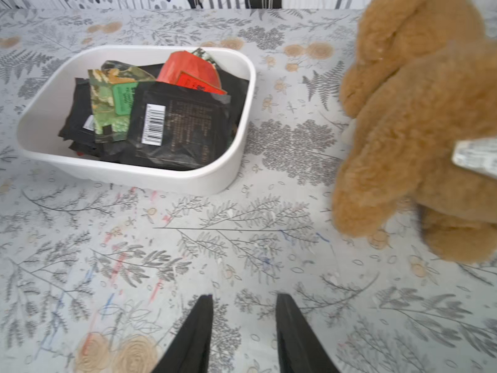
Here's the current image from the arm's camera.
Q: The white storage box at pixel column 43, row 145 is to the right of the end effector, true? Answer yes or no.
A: No.
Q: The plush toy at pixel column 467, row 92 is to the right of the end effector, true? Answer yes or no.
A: Yes.
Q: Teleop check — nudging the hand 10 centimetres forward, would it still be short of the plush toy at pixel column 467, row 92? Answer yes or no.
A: No.
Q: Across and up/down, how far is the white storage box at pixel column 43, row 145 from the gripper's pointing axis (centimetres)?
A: It's 22.8 centimetres left and 2.2 centimetres up.
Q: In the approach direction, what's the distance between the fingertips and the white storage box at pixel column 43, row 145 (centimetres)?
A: 16.4 centimetres ahead.
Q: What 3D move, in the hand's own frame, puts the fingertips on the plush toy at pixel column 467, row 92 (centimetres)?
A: It's 11.1 centimetres right, 8.0 centimetres up and 5.2 centimetres forward.
